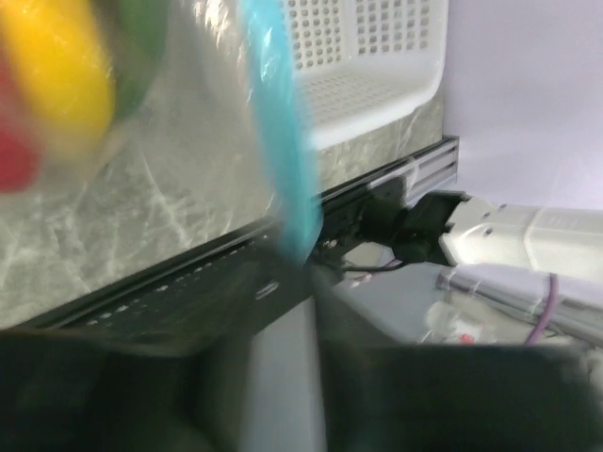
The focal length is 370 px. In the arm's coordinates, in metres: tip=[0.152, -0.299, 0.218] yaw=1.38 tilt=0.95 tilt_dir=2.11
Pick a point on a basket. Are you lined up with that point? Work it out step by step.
Basket: at (369, 56)
Going straight down, the gripper lands at: (103, 193)
Error right in the picture ≈ 0.284 m
Error up in the picture ≈ 0.123 m
Picture right, in the arm's axes = (cos(yaw), sin(yaw)) = (cos(1.38), sin(1.38)) = (0.190, 0.982)
Picture up, in the arm's axes = (-sin(yaw), cos(yaw)) = (-0.982, 0.190)
Move = error right * picture right + error up * picture up = 0.284 * (0.190, 0.982) + 0.123 * (-0.982, 0.190) = (-0.067, 0.302) m
Goal = tip + move = (0.152, -0.299) + (-0.067, 0.302) = (0.085, 0.003) m
Length of the move = sqrt((-0.067)^2 + 0.302^2) = 0.309 m
Lined up (within 0.02 m)? 0.309 >= 0.02, so no
